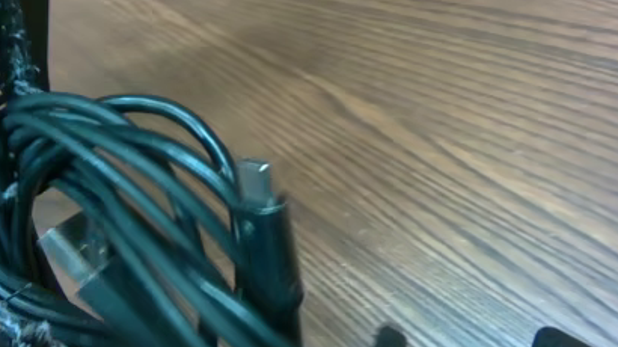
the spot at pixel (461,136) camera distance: 26.3 cm.
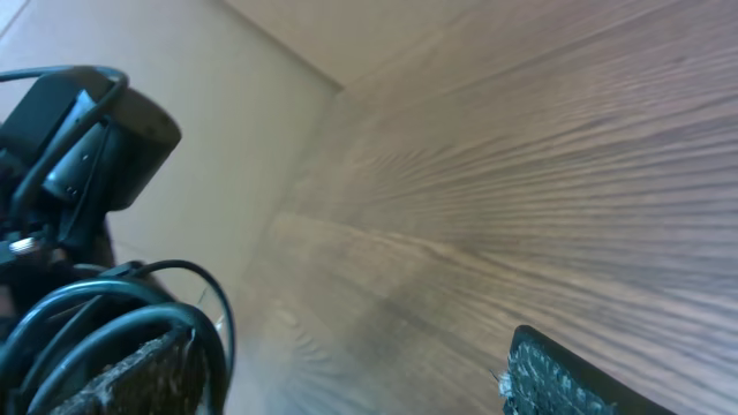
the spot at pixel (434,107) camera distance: 51.5 cm.
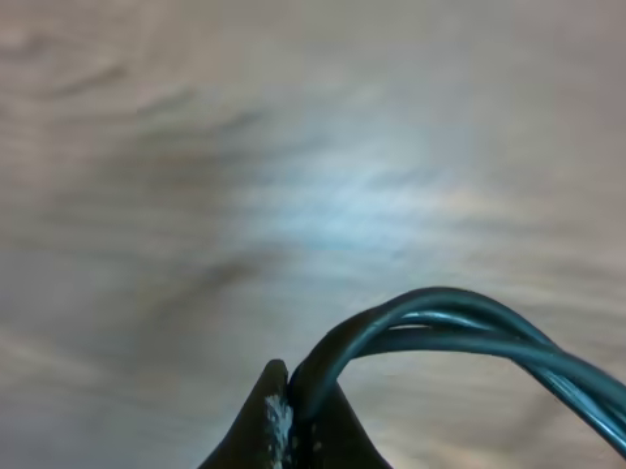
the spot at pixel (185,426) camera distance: 18.1 cm.
